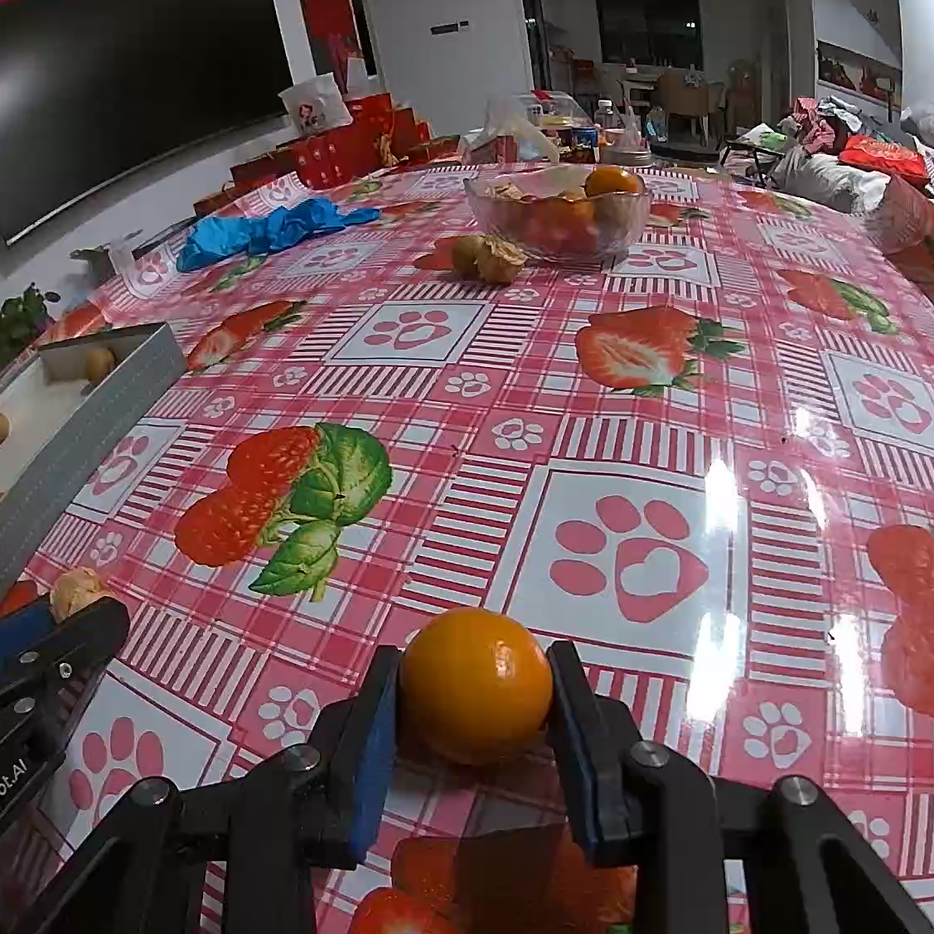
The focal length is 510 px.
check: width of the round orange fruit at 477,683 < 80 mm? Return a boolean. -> True
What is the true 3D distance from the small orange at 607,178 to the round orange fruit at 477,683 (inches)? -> 13.4 in.
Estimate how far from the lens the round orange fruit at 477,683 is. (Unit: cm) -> 9.7 cm.
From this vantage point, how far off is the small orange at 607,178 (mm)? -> 279 mm.
